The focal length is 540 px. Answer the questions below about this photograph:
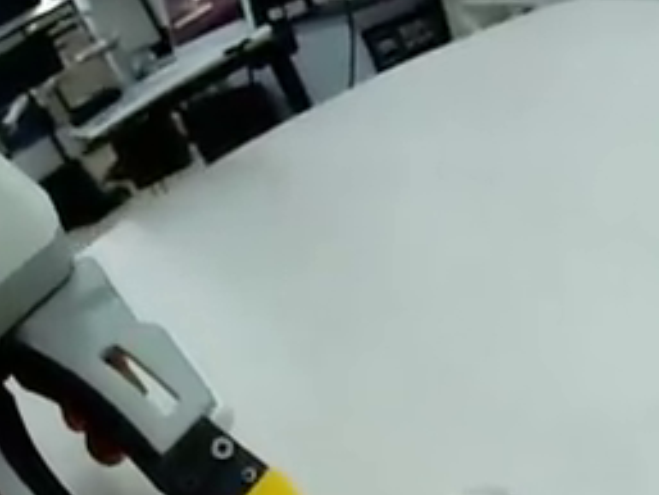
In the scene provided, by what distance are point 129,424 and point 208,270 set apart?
24.9 centimetres

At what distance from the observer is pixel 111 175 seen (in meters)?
3.59

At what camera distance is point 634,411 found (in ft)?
0.54

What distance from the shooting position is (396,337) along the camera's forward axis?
0.798 feet

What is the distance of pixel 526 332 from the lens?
218 mm

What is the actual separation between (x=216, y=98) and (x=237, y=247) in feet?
7.60

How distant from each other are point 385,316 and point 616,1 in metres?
0.94

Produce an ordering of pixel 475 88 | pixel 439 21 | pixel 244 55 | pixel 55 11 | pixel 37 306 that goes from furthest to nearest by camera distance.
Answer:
pixel 55 11 > pixel 439 21 > pixel 244 55 > pixel 475 88 > pixel 37 306

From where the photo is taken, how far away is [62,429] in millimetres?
269

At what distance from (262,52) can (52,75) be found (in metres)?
3.11

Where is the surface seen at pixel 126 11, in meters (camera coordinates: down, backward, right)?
(-2.515, -4.940, -1.953)

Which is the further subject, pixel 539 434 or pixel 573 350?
pixel 573 350

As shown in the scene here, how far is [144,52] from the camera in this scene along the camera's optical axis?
5.12 metres

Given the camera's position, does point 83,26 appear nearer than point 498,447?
No

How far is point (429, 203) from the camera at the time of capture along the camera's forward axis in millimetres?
343

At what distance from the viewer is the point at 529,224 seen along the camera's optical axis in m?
0.29

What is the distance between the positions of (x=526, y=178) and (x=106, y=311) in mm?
278

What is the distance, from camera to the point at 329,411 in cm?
21.5

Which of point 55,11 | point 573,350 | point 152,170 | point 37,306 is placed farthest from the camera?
point 55,11

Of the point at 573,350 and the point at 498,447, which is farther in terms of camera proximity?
the point at 573,350

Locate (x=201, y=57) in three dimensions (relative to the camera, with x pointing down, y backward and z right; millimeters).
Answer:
(-245, -646, -153)

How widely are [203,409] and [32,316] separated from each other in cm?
5.8

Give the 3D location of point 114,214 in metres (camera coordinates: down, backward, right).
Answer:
(-0.258, -3.359, -1.387)
